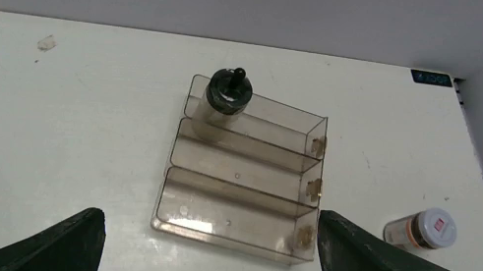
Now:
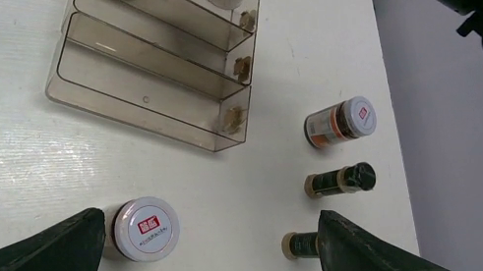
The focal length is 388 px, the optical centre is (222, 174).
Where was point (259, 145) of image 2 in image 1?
hidden
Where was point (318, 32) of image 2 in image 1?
[395, 141]
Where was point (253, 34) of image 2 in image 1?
[320, 161]
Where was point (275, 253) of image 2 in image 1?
out of view
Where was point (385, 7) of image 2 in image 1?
[475, 101]
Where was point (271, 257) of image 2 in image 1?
out of view
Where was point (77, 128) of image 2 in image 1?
[172, 251]
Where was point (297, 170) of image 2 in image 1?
out of view
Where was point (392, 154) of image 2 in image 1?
out of view
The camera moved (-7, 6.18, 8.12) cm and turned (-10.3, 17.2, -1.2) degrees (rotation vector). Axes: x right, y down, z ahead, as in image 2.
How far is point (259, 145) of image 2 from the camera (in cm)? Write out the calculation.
Same point in image 1: hidden, so can't triangulate
Estimated depth ≈ 57.9 cm
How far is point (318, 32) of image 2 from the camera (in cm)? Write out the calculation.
Same point in image 1: (395, 141)
Lens distortion: small
Corrected for the turn = (395, 141) rotated by (10.3, -17.2, 1.2) degrees = (273, 76)
Disparity in x = 273 - 318 = -45 px
Pixels from centre = 273 - 222 = 51 px
Depth = (focal length * move right - pixels from centre * move ahead) / disparity = (388 * (-7) - 51 * 8.12) / (-45) = (-2716 - 414.12) / (-45) = -3130.12 / (-45) = 69.6 cm
